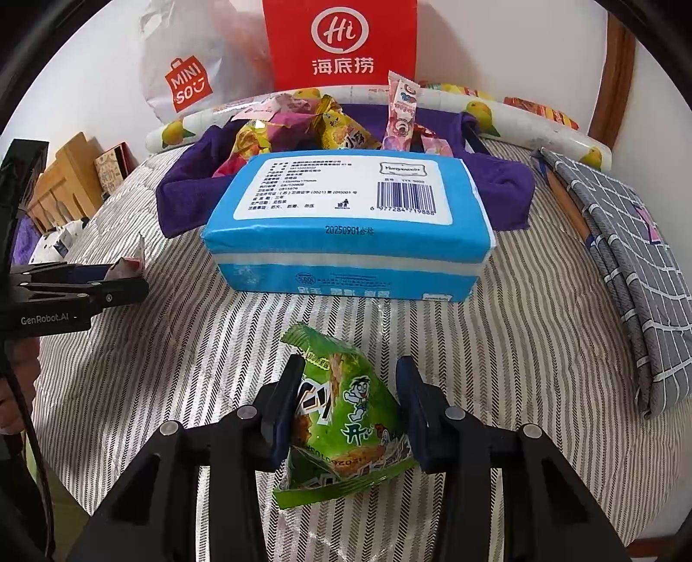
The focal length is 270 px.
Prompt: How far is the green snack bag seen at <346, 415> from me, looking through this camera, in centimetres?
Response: about 8.6 centimetres

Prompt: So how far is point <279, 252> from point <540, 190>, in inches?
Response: about 12.1 inches

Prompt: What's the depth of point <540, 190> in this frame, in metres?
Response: about 0.248 metres

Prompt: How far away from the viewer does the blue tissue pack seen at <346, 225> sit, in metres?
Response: about 0.123 metres

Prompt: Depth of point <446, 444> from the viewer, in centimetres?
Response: about 6.6 centimetres

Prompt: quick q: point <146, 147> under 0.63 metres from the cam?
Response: yes

